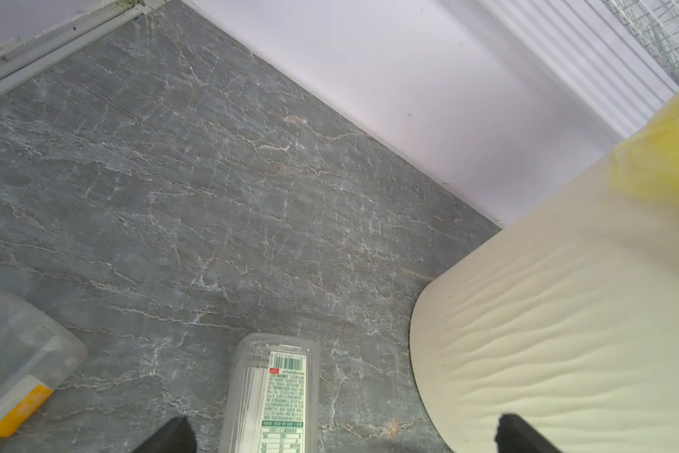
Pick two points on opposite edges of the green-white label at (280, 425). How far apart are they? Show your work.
Actual span ≈ 2.7 cm
Edges: (261, 423), (303, 429)
Span in the image = sqrt((303 - 261)^2 + (429 - 423)^2) = 42 px
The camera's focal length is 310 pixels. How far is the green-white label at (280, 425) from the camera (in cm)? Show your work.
Distance from the camera = focal length * actual span / span in the image = 310 * 2.7 / 42 = 19.9 cm
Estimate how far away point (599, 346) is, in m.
0.18
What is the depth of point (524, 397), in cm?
21.9
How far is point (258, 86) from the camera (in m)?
0.40
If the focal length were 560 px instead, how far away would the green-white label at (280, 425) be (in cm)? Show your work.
Distance from the camera = focal length * actual span / span in the image = 560 * 2.7 / 42 = 36.0 cm
